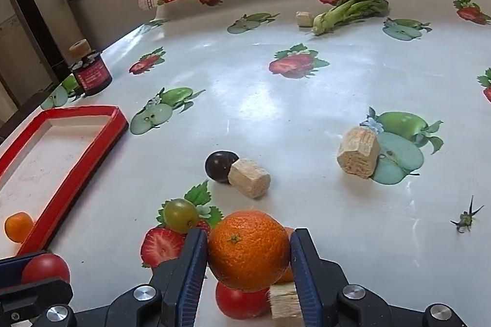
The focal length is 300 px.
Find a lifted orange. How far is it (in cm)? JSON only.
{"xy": [249, 250], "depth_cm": 11.5}
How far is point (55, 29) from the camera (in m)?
1.540
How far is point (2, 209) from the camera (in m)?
0.298
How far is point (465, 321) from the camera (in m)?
0.124
